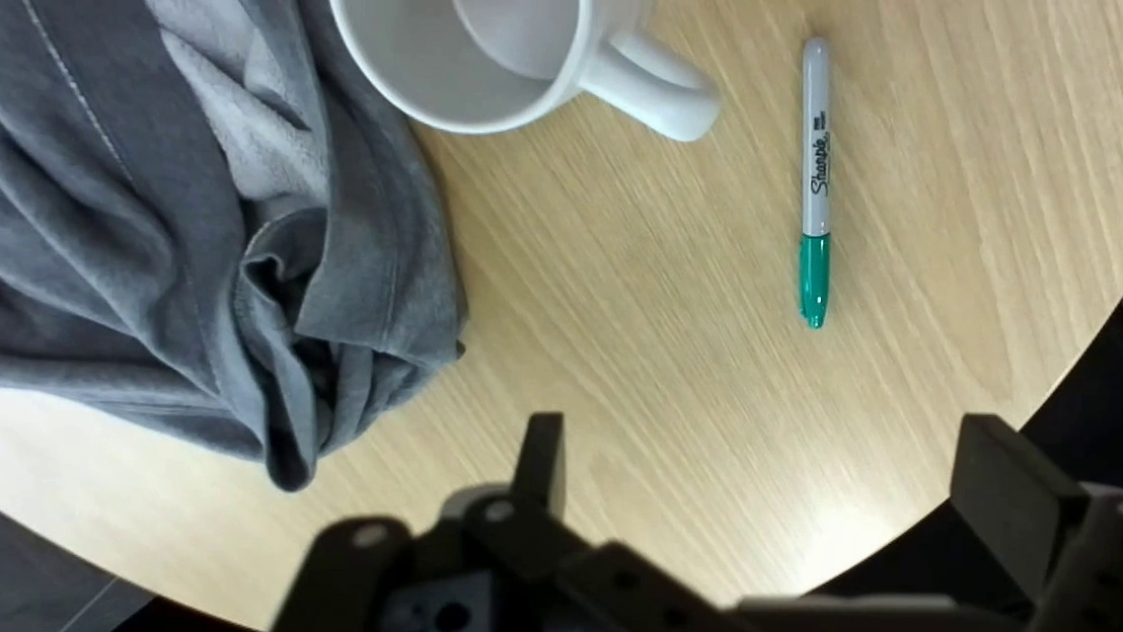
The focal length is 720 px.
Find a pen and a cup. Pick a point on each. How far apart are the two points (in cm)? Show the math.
Pen: pixel (815, 183), depth ≈ 32.7 cm
Cup: pixel (478, 74), depth ≈ 30.0 cm
Gap across the image ≈ 15.2 cm
Depth gap = 32.7 - 30.0 = 2.7 cm
Straight-line distance = sqrt(gap across the image^2 + depth gap^2) = sqrt(15.2^2 + 2.7^2) = 15.4 cm
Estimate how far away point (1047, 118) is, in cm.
30.9
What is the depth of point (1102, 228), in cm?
32.8
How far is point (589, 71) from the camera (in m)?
0.237
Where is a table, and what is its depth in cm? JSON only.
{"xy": [654, 286], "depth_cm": 37.6}
